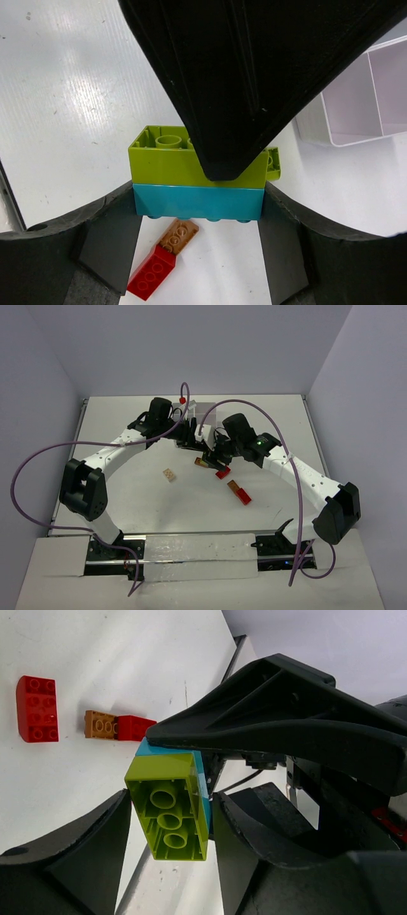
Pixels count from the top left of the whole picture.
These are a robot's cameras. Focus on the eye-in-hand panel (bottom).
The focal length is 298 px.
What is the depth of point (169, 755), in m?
0.15
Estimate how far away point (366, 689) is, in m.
0.70
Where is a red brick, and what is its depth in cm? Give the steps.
Location: (37, 708)
Opposite edges: (35, 677), (39, 742)
Apparent span = sqrt((39 - 35)^2 + (742 - 677)^2) = 65 px
Actual span: about 6.2 cm
Distance = focal length * actual span / apparent span = 298 * 6.2 / 65 = 28.4 cm
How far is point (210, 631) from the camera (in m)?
0.57
